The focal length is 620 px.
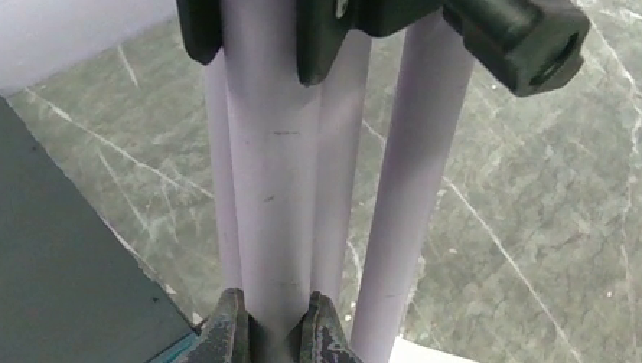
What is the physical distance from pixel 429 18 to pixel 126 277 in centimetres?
29.4

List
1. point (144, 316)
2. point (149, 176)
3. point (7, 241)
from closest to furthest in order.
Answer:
point (144, 316), point (7, 241), point (149, 176)

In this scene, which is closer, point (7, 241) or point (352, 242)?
point (7, 241)

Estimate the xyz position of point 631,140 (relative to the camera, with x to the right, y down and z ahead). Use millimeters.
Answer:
(258, -33, 524)

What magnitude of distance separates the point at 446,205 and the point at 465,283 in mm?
69

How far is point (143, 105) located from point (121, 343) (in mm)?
249

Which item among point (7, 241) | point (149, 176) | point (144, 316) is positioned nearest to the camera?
point (144, 316)

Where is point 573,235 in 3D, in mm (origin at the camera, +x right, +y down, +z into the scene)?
(184, 40, 453)

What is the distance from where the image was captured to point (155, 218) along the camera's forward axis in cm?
44.5

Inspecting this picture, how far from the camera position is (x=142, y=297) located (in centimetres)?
35.2

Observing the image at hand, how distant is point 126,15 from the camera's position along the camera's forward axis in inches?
22.69

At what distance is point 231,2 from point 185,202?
1.265 ft

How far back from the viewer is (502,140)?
517mm

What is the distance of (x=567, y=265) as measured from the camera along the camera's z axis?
0.434 metres

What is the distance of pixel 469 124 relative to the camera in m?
0.528

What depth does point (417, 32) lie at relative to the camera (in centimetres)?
11.6

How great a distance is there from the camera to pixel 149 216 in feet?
1.465

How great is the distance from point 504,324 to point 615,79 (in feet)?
0.977

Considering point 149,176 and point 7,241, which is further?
point 149,176

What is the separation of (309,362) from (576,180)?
0.442 metres

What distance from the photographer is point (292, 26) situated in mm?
87

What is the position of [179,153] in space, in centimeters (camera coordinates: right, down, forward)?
(-11.1, -2.1, 49.1)
